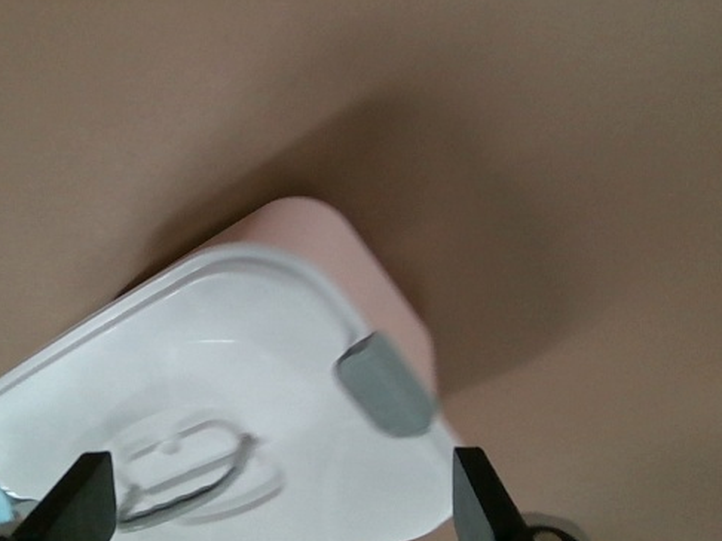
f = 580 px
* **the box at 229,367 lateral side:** Left
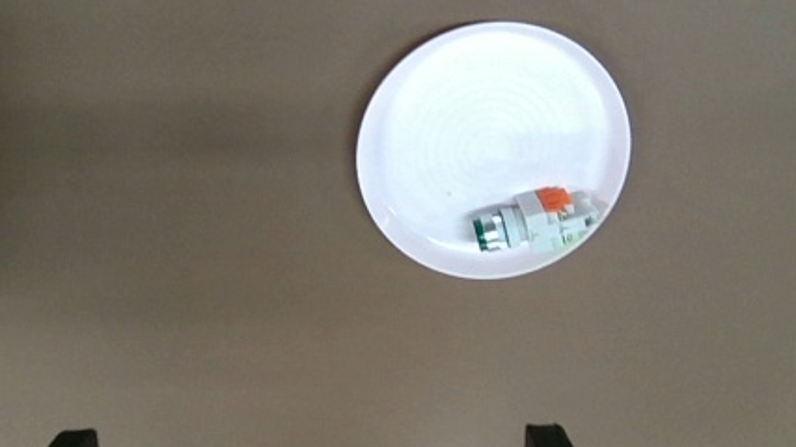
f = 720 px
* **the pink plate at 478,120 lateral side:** Right
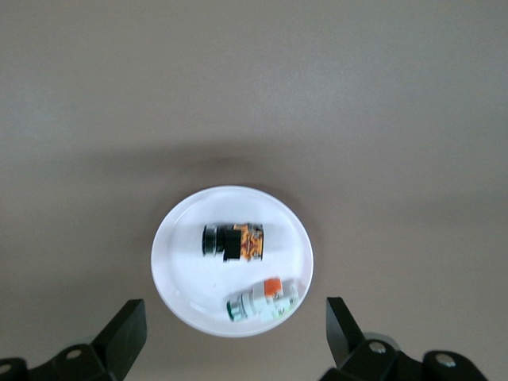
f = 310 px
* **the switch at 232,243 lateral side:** Left
